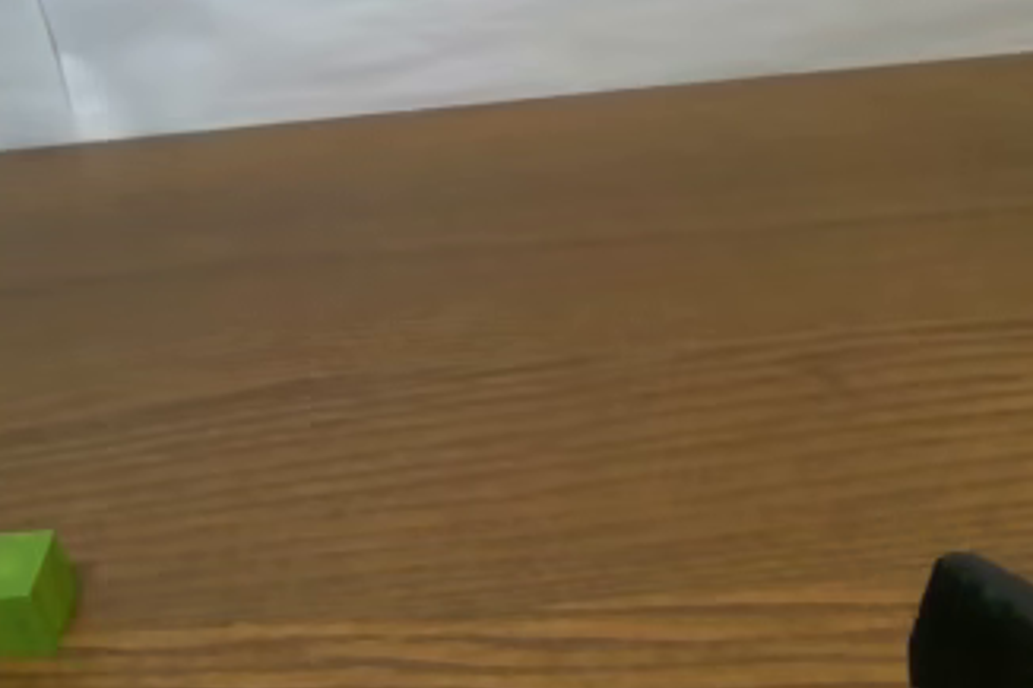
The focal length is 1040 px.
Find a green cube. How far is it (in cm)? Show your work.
Position in the image: (14, 591)
Edges: (12, 534), (12, 654)
Size in the image = 654 - 534 = 120 px
Physical size ~ 3.7 cm
Depth = focal length * physical size / size in the image = 1040 * 3.7 / 120 = 32.1 cm
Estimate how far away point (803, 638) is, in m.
0.293
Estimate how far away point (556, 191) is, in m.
0.534
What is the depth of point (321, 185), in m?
0.571
